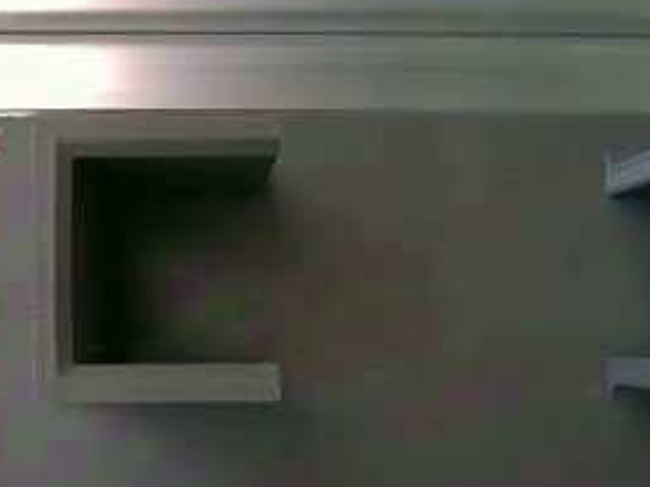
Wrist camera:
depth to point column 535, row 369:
175 millimeters.
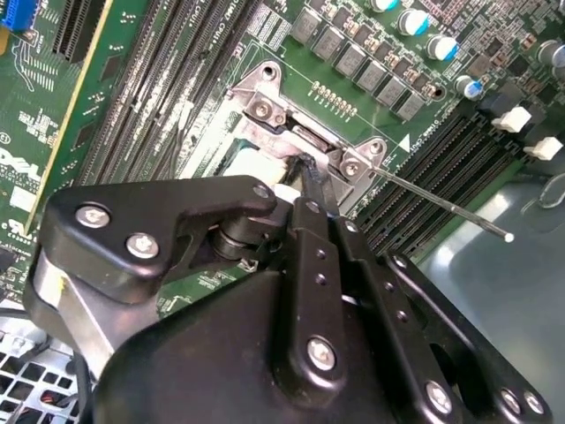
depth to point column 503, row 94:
127 millimeters.
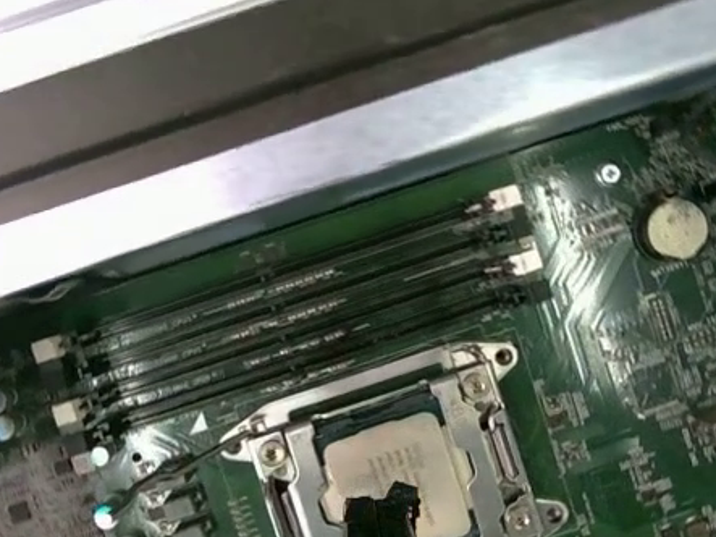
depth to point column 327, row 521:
208 millimeters.
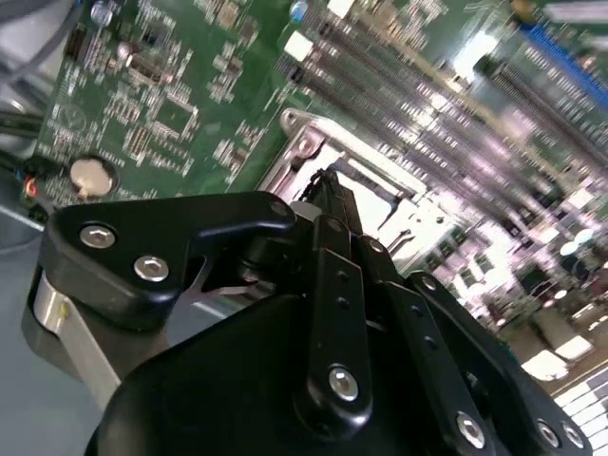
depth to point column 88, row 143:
183 millimeters.
